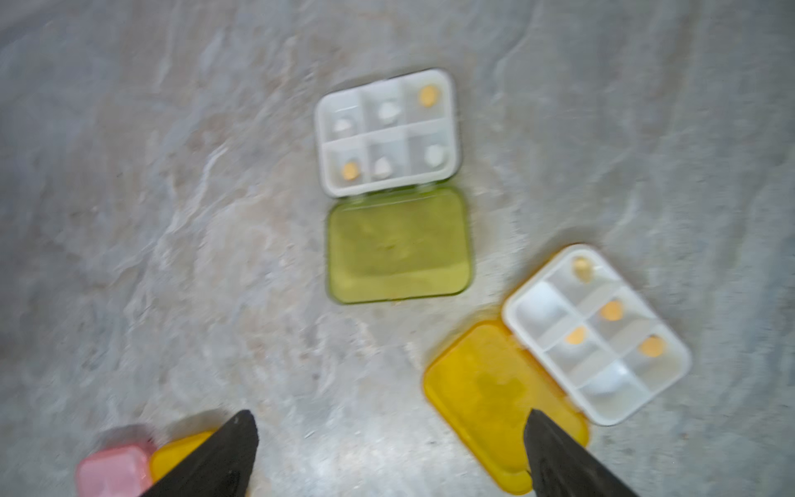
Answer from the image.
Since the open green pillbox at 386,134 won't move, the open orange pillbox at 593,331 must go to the left in the image to meet it.
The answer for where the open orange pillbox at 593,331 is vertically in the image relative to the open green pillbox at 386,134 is down.
